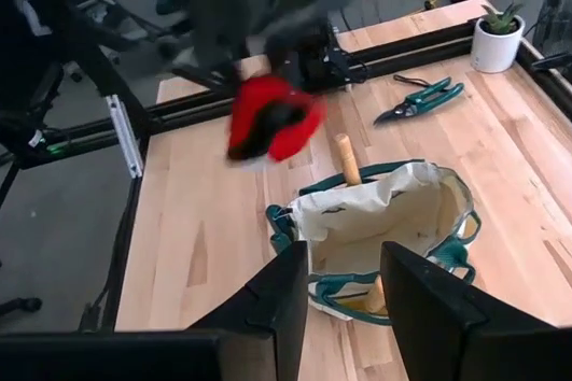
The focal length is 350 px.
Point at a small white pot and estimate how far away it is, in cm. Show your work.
Position in the image: (496, 47)
Edge pixels: (473, 38), (518, 47)
Apparent size = √((518 - 473)² + (47 - 38)²) = 46 px
Real size ≈ 7.7 cm
Depth = focal length · real size / apparent size = 350 · 7.7 / 46 = 58.6 cm
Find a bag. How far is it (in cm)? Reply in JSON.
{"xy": [409, 209], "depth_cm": 39.6}
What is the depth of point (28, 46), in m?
2.552
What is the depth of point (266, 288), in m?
0.073
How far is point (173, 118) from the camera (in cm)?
71.3
